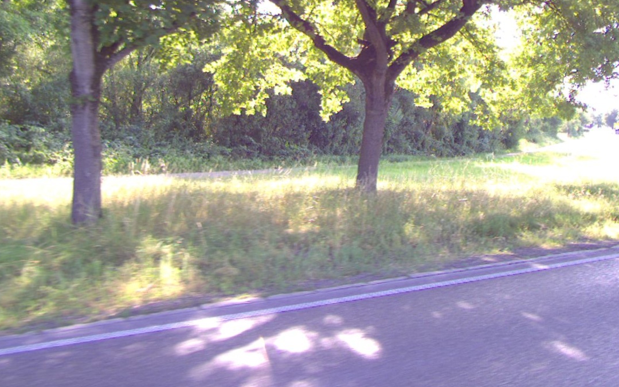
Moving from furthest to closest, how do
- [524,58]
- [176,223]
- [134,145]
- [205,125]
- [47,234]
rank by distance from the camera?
[205,125] → [134,145] → [524,58] → [176,223] → [47,234]

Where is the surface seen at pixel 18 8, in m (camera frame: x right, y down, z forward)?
(-15.15, -9.19, 28.29)

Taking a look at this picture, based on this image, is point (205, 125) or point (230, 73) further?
point (205, 125)

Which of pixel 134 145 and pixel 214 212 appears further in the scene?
pixel 134 145

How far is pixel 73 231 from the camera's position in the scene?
772cm

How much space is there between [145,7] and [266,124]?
23186 mm

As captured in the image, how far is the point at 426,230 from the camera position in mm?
9056

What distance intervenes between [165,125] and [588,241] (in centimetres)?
2357

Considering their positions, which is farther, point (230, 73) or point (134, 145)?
point (134, 145)

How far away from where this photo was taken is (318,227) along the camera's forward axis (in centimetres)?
879

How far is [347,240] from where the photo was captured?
7.92 metres

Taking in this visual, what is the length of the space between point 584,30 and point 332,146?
2152cm

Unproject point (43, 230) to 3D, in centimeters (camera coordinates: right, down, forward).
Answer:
(-352, 46, 747)

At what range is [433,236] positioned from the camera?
899 cm

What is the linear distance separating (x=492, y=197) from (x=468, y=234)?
3.71 m

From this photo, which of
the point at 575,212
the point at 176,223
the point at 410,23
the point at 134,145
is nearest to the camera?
the point at 176,223

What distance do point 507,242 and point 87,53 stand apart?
6952 mm

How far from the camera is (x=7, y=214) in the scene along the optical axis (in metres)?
8.73

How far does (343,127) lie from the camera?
38.7 metres

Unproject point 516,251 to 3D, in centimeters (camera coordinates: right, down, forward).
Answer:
(284, 76, 794)

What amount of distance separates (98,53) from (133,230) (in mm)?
2944

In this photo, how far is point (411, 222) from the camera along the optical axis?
30.9 feet

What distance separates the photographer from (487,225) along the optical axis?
985cm
